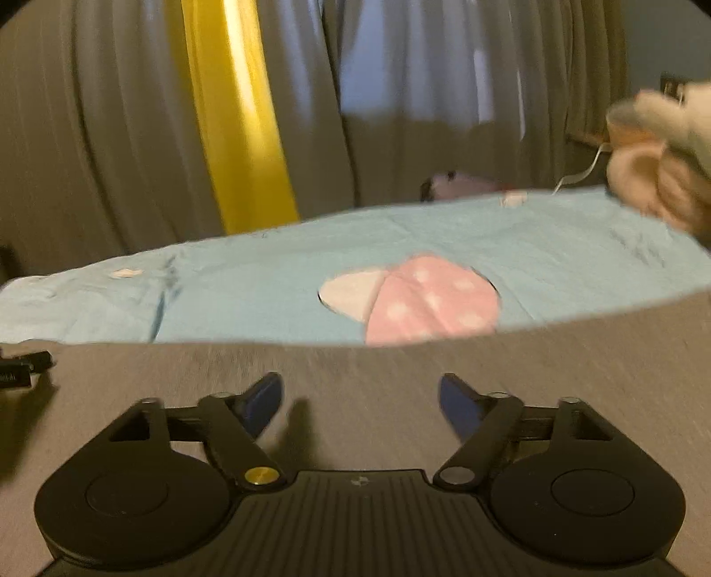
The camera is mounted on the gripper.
does the camera sit more than 20 centimeters from the spot at (321,459)
Answer in JSON.
=> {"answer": false}
Does the spot at (475,318) appear deeper in the image than the spot at (216,477)? Answer in JSON.
=> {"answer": true}
How far back from the lens is the spot at (145,219) (centimetres)? No need to be exact. Answer in JSON.
=> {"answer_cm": 93}
